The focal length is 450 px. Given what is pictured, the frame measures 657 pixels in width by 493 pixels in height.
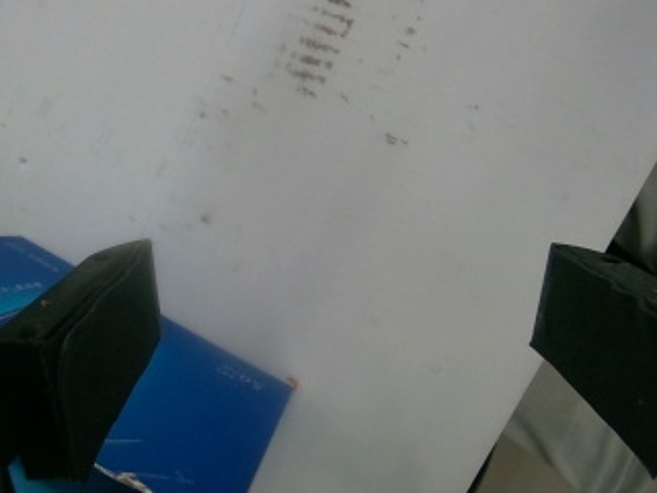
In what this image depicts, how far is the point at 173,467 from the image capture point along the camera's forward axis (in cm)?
18.9

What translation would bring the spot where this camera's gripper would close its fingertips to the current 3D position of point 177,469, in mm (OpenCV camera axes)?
(-69, 91, 76)

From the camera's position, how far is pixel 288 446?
1.069 ft

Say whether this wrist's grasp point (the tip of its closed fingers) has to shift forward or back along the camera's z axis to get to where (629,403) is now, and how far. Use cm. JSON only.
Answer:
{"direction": "back", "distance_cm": 3.7}

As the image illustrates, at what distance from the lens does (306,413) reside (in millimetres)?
324

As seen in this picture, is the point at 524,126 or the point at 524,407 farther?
the point at 524,407

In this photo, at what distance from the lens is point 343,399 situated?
32.2 cm

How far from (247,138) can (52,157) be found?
154 millimetres

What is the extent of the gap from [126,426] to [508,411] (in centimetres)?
24.9

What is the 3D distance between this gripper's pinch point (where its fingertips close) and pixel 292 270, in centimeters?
20.9

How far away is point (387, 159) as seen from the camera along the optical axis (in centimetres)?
31.3

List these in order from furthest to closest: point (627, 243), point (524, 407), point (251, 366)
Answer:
point (627, 243) → point (524, 407) → point (251, 366)

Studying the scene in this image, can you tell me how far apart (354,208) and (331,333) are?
0.091 meters

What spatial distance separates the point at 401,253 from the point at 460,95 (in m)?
0.115

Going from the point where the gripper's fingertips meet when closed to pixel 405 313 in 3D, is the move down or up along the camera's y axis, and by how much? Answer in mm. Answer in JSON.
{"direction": "down", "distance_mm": 40}

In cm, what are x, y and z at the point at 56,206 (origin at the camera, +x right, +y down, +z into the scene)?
(-21.0, -3.1, 32.8)

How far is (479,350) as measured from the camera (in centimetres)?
31.5

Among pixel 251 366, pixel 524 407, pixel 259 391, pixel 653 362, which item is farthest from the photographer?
pixel 524 407

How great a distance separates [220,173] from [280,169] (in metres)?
0.044

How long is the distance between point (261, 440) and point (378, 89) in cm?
23.7

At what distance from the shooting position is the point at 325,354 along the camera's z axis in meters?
0.321

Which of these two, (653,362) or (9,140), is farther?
(9,140)

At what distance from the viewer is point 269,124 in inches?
12.44

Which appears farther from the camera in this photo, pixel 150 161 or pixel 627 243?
pixel 627 243

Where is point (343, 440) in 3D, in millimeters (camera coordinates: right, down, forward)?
(11, 141, 323)

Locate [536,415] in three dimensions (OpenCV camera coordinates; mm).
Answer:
(201, 165, 443)

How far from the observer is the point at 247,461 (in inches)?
8.64
